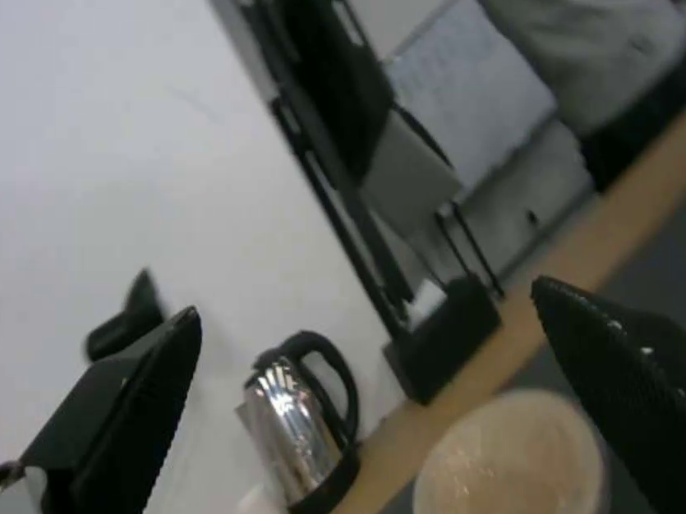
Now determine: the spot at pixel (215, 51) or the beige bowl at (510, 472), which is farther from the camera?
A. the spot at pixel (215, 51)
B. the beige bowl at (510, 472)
A.
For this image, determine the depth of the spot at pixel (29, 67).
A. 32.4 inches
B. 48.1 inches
A.
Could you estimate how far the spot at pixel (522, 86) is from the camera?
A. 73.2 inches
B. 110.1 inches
B.
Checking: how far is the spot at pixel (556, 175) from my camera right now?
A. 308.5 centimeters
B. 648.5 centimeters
A.
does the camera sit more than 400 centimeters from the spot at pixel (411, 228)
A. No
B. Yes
A.
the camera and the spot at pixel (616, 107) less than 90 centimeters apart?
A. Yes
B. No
B.
